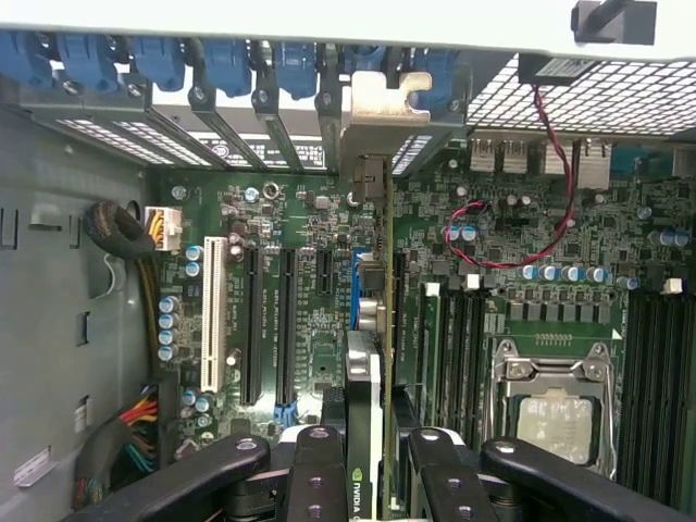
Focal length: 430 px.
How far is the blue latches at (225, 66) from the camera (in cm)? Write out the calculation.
Real span ≈ 1.3 cm
Opposite edges: (205, 70), (248, 63)
Apparent span = √((248 − 205)² + (70 − 63)²) = 44 px
Depth = focal length × real span ÷ apparent span = 430 × 1.3 ÷ 44 = 12.7 cm
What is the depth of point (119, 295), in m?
0.22
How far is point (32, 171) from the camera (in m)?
0.15
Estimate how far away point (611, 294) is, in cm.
25.0
